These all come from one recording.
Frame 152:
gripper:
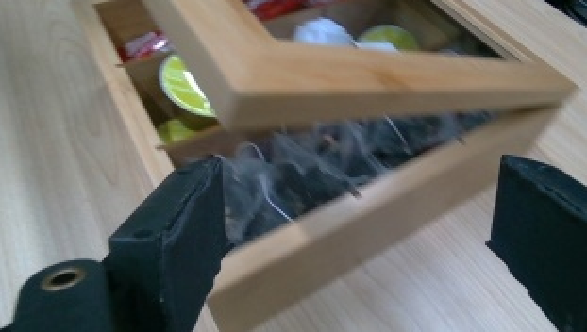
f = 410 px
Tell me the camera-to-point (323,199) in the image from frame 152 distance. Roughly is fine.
8 inches
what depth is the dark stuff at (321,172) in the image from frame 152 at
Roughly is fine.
8 inches
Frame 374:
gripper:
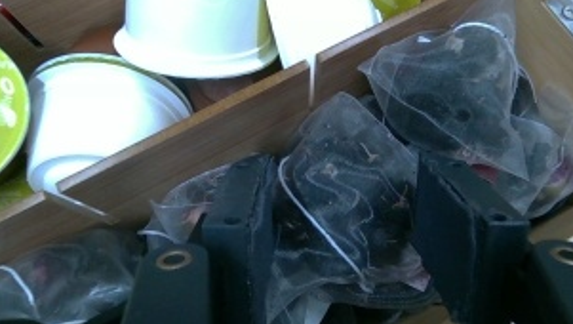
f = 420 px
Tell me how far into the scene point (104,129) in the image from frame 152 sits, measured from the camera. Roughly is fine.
12 inches
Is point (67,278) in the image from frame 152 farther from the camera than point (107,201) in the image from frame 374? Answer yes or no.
no
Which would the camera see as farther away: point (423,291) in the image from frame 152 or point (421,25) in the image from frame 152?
point (421,25) in the image from frame 152
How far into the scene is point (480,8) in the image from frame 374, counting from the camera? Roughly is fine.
4 inches
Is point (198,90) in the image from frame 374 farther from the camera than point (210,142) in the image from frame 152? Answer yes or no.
no
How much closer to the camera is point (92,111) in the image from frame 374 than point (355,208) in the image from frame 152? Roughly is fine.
3 inches
